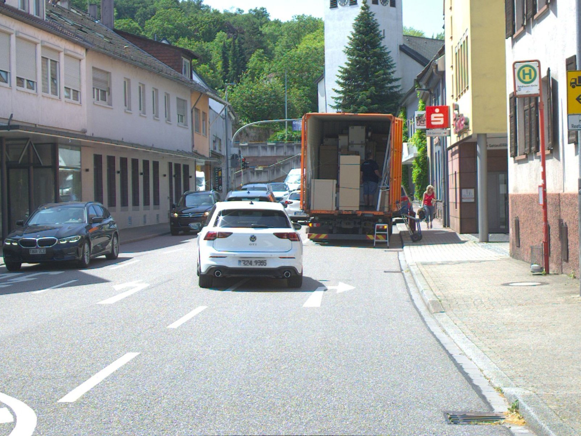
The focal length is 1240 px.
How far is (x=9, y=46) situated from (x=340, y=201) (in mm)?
10637

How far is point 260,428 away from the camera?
8.22m

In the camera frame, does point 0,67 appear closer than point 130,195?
Yes

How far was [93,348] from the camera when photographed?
12655mm

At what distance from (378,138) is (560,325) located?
27410 mm

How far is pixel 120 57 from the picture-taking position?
157 ft

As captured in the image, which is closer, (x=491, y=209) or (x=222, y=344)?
(x=222, y=344)

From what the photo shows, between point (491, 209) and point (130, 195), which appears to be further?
point (130, 195)

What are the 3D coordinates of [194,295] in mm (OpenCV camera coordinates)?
(-1522, 1207, 19614)

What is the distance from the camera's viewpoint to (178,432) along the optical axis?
320 inches

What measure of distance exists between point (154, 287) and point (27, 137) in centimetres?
1868

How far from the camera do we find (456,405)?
369 inches

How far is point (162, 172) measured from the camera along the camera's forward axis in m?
55.1

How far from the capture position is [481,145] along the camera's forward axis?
41.2 meters

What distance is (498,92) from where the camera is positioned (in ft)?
116

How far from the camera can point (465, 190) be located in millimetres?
43505

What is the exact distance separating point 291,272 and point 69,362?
348 inches

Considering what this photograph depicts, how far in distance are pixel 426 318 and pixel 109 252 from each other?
1411 centimetres

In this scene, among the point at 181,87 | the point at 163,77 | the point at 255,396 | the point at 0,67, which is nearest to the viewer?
the point at 255,396

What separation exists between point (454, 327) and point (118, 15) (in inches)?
2092

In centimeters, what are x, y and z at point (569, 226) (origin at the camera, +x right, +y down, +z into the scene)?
(487, 15, 2177)

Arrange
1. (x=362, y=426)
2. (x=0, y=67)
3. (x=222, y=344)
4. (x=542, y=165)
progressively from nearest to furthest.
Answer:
1. (x=362, y=426)
2. (x=222, y=344)
3. (x=542, y=165)
4. (x=0, y=67)

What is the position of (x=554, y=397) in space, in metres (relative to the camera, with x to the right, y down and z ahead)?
(1.95, 1.32, 9.22)
